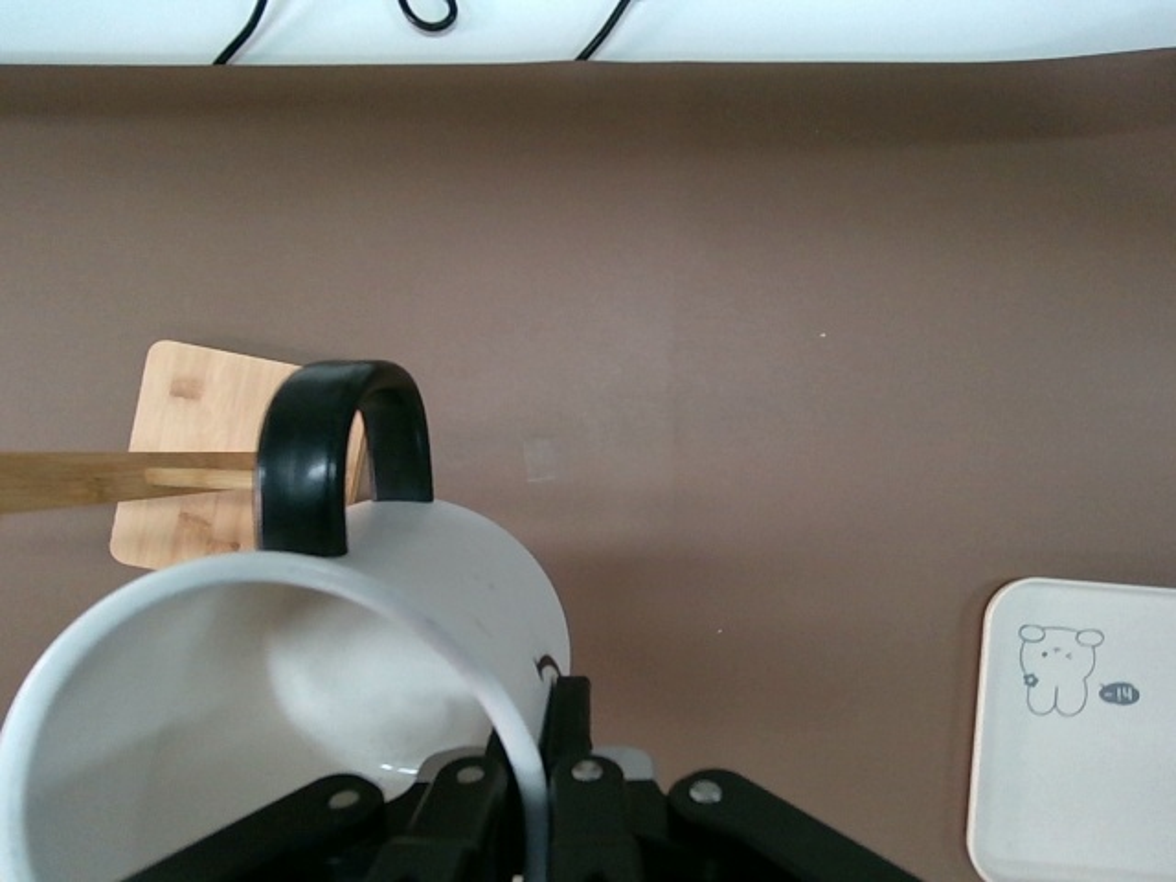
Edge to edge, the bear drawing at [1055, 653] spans 5 centimetres.
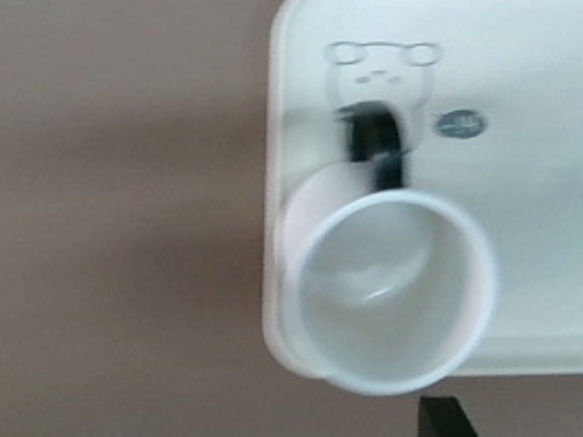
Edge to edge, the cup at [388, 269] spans 10 centimetres.
